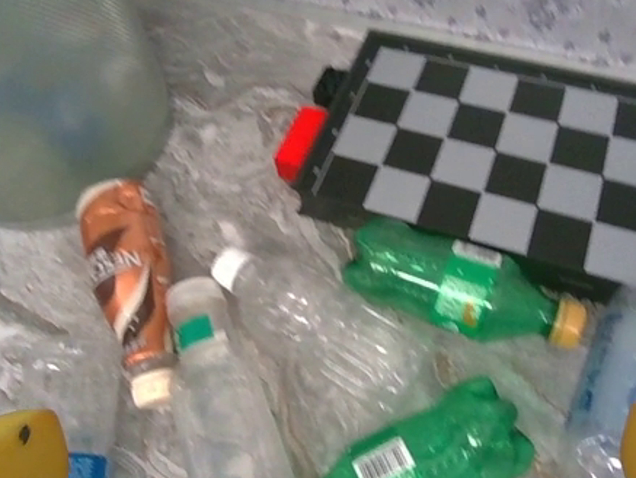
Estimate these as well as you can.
I need to know: is pixel column 530, row 96 nearer the camera than pixel column 221, row 77 is? Answer yes or no.
Answer: yes
If I'm looking through this camera, how far away is pixel column 271, row 439? Measure in inches. Tell me briefly.
Answer: Estimated at 13.5 inches.
Is pixel column 611, row 394 less than 7 inches out from the lens? Answer yes or no.
Answer: no
depth from camera for pixel column 79, row 35
Measure in inches. Tell me briefly.
Answer: Estimated at 14.7 inches.
Estimate, in the real 3D scene, the distance from pixel column 271, row 439 to pixel column 79, row 35. Measure in inches. Tell me briefly.
Answer: Approximately 11.3 inches.
Estimate depth: pixel column 185, row 276. Measure in inches. Tell me briefly.
Answer: 18.0 inches, roughly.
